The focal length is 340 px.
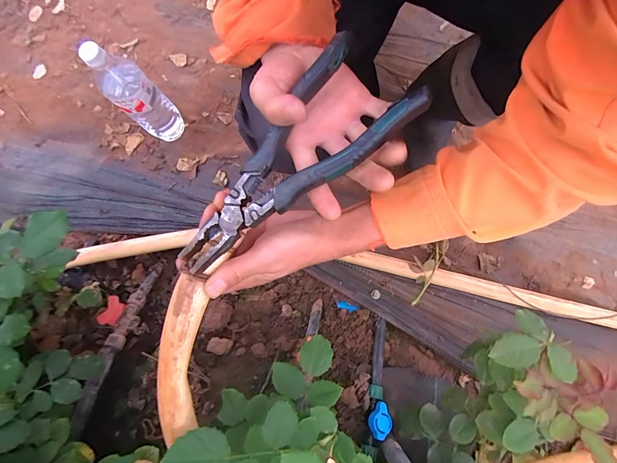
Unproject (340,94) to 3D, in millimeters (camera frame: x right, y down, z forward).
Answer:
(27, -115, 282)

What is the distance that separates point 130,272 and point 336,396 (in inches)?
16.98

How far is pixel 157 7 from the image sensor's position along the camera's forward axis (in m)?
0.743

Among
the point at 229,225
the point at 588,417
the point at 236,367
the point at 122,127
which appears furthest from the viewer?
the point at 122,127

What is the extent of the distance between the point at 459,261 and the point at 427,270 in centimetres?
8.4

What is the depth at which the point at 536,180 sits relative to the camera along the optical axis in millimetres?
236

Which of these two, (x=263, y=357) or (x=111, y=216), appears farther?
(x=111, y=216)

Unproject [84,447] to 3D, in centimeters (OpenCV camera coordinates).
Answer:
(-25.5, 24.5, 38.0)

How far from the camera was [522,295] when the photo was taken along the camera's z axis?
61.2 centimetres

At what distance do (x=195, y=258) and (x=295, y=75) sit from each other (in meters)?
0.170

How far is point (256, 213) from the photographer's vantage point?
25.4 cm

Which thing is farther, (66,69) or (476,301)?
(66,69)

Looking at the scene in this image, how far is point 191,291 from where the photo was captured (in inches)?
10.60

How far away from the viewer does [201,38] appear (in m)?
0.727

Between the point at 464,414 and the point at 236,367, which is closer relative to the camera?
the point at 464,414

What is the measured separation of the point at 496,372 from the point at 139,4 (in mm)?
970

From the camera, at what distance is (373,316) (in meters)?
0.593

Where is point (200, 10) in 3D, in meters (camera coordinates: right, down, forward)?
(-0.241, -0.495, 0.739)

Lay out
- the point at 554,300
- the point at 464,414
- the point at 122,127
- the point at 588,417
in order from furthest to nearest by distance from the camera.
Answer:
the point at 122,127 → the point at 554,300 → the point at 464,414 → the point at 588,417

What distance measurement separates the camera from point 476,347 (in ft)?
1.403

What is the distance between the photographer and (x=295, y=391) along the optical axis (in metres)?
0.360

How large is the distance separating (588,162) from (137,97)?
576 mm

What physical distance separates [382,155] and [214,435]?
25.9 centimetres
